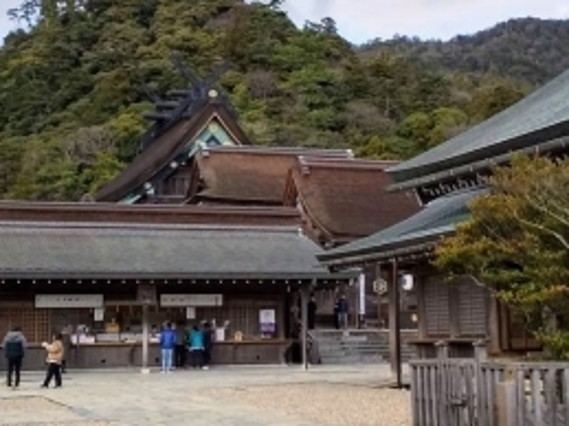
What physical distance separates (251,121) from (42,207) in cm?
2823

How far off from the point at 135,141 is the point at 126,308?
1192 inches

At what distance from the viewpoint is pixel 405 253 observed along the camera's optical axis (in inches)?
673

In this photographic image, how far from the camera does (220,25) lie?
71847 mm

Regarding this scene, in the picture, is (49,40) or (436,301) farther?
(49,40)

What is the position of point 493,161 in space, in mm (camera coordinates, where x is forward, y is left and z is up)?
(15643, -3143, 782)

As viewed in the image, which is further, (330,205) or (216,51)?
(216,51)

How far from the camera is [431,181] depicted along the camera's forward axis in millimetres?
17965

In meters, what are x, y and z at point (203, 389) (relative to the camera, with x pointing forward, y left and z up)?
(19.60, 1.51, -3.28)

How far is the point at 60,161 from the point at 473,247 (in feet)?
154

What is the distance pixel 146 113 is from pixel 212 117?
43.0 ft

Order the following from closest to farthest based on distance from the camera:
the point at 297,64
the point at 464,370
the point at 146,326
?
the point at 464,370 < the point at 146,326 < the point at 297,64

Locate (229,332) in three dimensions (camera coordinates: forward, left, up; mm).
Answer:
(28435, 1484, -3228)

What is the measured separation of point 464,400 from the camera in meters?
10.2

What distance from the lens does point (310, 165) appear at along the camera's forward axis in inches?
1423

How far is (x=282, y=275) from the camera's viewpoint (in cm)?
2777

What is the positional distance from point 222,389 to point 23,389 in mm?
4248

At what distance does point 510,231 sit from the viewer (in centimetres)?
1148

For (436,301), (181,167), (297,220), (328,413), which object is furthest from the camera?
(181,167)

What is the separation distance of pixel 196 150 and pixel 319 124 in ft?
62.2

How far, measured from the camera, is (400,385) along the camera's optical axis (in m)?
19.0

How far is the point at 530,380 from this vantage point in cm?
951

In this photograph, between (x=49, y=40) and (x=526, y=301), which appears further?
(x=49, y=40)
